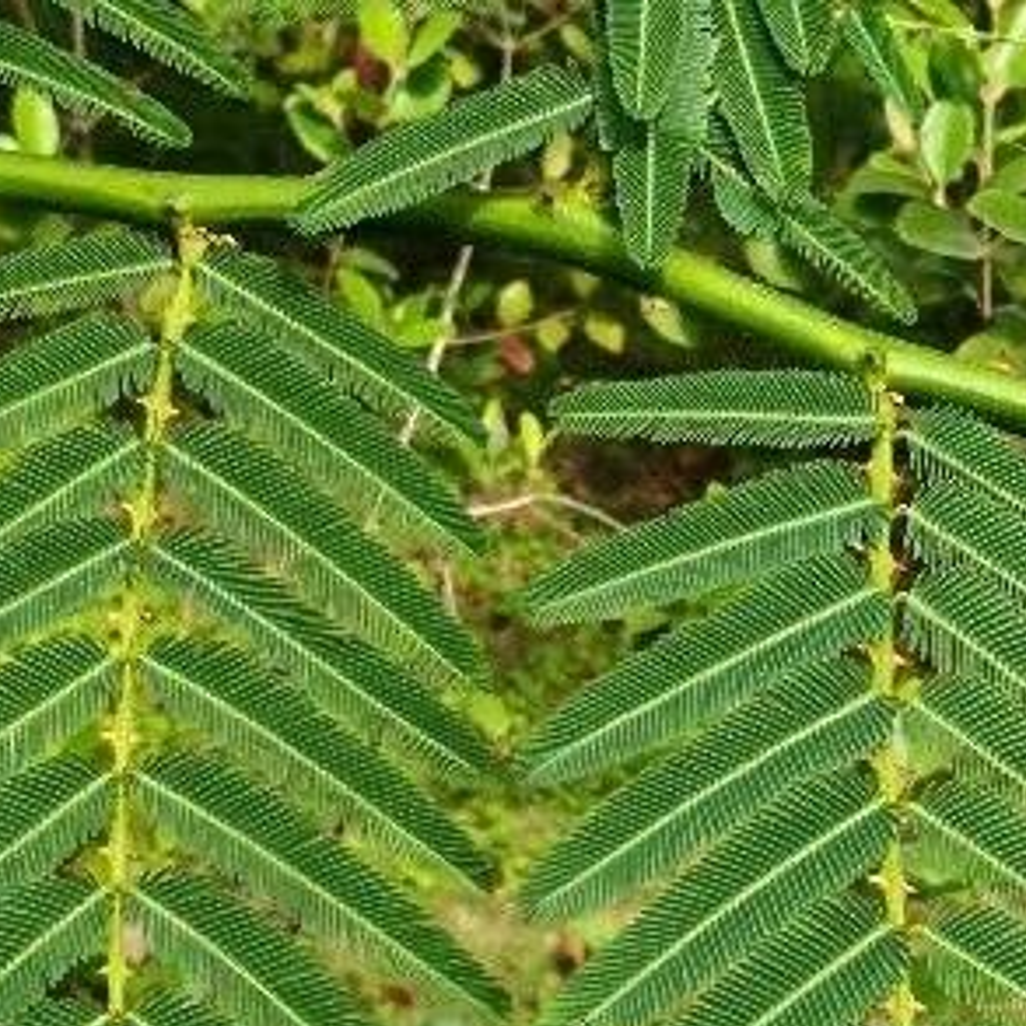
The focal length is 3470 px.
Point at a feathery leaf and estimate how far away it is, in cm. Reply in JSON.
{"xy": [712, 667], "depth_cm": 43.7}
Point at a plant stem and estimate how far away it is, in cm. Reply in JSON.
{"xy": [120, 838], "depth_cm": 42.4}
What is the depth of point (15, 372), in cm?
45.2
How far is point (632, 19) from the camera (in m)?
0.43
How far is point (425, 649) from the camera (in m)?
0.44
